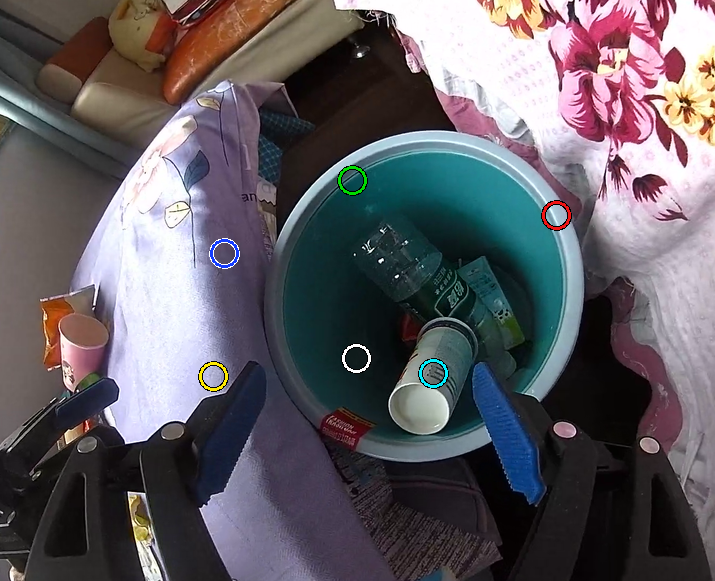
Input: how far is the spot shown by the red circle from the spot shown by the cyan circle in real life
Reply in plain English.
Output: As the crow flies, the spot shown by the cyan circle to the spot shown by the red circle is 13.0 cm.
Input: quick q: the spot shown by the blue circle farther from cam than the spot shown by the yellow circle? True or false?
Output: True.
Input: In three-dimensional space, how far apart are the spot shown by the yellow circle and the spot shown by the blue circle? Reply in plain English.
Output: In the real scene, the spot shown by the yellow circle and the spot shown by the blue circle are separated by 9.8 cm, point to point.
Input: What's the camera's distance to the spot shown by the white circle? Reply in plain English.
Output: The spot shown by the white circle sits 32.2 cm from the camera.
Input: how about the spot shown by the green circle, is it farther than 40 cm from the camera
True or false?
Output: False.
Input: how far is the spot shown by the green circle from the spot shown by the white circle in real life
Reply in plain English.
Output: The distance separating the spot shown by the white circle and the spot shown by the green circle is roughly 17.1 cm.
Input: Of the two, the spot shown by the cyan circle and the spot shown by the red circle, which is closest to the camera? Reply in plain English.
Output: Out of the spot shown by the cyan circle and the spot shown by the red circle, closest to the camera is the spot shown by the red circle.
